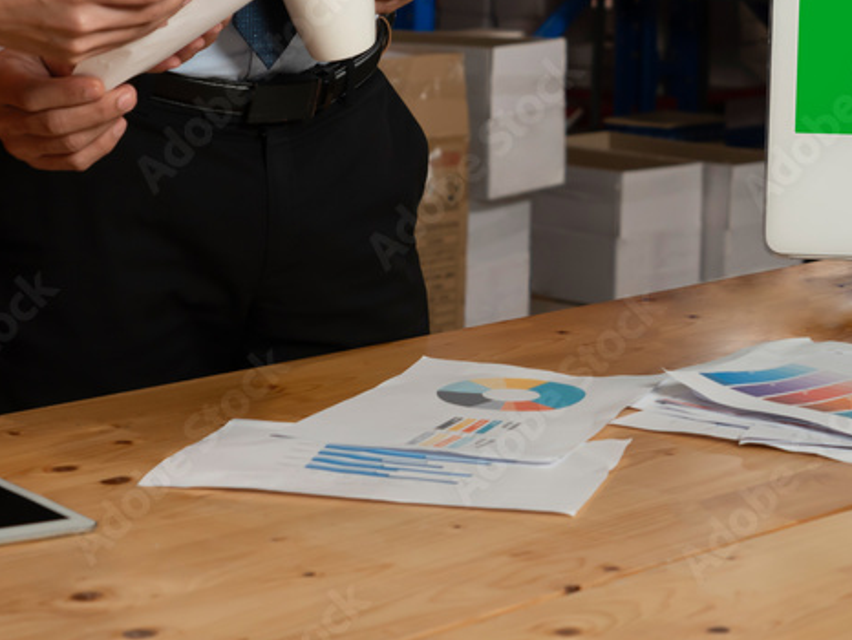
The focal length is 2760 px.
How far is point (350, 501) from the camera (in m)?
1.648
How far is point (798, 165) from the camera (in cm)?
198.4
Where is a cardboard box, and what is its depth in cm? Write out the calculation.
Location: (445, 181)
Edges: (430, 53), (452, 328)
Apparent size = sqrt((452 - 430)^2 + (328 - 53)^2) = 276 px
Real size ≈ 37.4 cm
Depth = focal length * real size / apparent size = 2760 * 37.4 / 276 = 374.0 cm
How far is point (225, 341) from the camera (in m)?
2.138
